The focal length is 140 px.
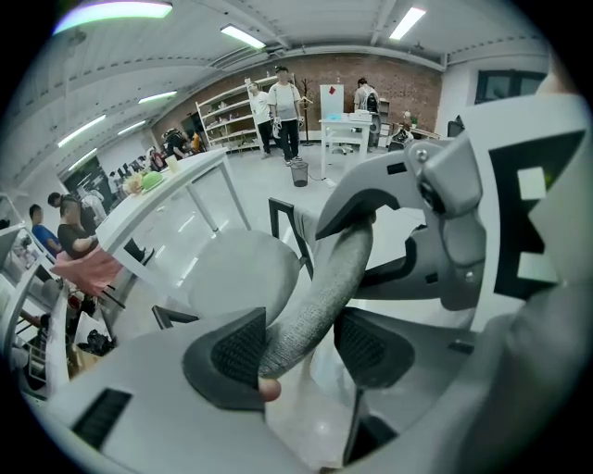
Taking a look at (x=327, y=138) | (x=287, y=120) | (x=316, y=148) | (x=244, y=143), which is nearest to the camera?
(x=327, y=138)

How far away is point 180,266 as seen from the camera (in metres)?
1.112

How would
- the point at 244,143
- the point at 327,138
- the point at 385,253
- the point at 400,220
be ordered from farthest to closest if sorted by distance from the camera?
the point at 244,143
the point at 327,138
the point at 400,220
the point at 385,253

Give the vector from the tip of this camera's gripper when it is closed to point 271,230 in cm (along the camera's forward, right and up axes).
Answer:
(119.7, -25.9, 12.4)

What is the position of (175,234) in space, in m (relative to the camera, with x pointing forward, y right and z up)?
(1.444, -1.549, 0.048)

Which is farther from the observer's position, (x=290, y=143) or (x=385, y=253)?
(x=290, y=143)

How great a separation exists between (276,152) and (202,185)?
1.955 metres

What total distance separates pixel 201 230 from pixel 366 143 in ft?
7.123

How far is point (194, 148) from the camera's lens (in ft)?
9.247

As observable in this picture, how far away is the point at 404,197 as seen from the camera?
7.7 centimetres

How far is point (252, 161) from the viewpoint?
295.1 cm

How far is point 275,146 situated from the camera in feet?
11.719

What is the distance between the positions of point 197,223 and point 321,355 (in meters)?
1.848

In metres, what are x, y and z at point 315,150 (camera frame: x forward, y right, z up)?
(3.001, 0.431, 2.112)

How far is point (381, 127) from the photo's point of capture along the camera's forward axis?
260.0 cm

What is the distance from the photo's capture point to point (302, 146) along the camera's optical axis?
10.976ft

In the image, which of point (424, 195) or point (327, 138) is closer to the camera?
point (424, 195)

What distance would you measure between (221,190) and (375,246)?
7.690 ft

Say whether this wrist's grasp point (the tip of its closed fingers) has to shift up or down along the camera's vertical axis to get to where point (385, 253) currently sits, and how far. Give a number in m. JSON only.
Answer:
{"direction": "down", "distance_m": 0.068}

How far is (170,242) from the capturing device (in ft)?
4.472

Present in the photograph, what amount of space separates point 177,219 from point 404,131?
4465 millimetres

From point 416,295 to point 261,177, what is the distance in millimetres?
2495

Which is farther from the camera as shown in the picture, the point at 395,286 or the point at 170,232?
the point at 170,232

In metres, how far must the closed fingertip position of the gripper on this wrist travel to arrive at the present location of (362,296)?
0.054

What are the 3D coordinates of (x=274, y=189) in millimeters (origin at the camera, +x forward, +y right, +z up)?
(1865, -316, 685)

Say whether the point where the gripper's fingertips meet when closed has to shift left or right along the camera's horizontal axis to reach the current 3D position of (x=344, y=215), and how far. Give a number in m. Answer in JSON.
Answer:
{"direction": "right", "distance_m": 0.034}

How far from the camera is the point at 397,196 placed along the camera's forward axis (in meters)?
0.080
